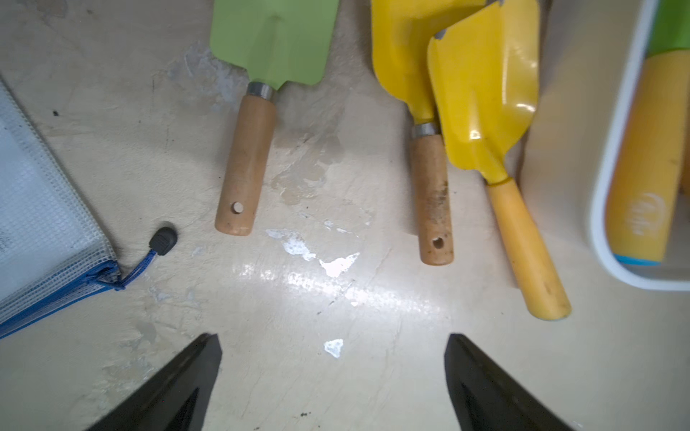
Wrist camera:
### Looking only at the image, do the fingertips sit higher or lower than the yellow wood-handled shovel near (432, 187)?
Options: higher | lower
lower

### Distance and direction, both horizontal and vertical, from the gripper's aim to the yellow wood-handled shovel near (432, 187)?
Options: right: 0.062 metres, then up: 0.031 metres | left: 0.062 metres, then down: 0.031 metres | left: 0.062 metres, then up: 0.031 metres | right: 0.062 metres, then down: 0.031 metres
right: 0.062 metres, then up: 0.031 metres

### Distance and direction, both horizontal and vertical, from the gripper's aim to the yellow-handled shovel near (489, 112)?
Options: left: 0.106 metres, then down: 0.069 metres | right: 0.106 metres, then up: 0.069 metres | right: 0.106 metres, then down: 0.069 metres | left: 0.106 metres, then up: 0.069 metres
right: 0.106 metres, then up: 0.069 metres

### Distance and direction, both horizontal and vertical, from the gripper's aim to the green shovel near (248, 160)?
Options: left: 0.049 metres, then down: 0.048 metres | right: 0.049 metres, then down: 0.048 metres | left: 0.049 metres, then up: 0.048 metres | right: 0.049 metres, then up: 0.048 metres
left: 0.049 metres, then up: 0.048 metres

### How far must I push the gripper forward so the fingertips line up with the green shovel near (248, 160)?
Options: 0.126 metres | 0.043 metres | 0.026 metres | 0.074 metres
0.074 metres

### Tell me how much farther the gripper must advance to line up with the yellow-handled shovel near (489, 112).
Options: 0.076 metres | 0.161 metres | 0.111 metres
0.111 metres

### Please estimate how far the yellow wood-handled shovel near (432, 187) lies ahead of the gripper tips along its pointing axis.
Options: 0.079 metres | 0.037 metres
0.079 metres

